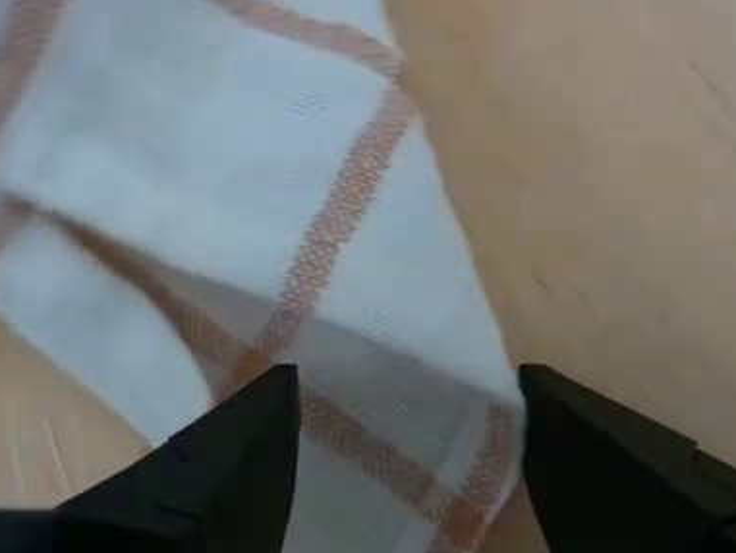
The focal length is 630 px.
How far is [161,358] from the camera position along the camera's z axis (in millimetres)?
108

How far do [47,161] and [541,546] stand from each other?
0.360 ft

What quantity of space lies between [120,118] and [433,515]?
89 mm

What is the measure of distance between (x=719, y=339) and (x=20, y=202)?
0.123m

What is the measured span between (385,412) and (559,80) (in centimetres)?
6.0

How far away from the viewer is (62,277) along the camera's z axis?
0.114m

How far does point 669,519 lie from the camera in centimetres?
6.4

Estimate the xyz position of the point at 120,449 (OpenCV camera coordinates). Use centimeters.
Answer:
(-4.3, 3.0, 10.6)

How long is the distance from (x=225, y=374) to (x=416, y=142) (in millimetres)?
51

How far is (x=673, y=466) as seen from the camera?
0.069 metres

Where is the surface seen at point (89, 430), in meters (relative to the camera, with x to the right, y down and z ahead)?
(-0.049, 0.027, 0.108)

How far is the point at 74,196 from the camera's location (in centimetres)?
11.5

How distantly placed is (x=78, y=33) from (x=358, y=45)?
2.16 inches

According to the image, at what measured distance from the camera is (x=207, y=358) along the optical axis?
10.8 cm

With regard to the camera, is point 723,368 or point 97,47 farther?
point 97,47

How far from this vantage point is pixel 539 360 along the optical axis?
0.095m

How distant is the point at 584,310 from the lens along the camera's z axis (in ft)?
0.313

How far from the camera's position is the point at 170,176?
0.367 feet

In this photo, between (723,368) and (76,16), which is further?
(76,16)

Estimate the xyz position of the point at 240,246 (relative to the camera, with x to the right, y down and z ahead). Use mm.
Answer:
(-22, -5, 107)
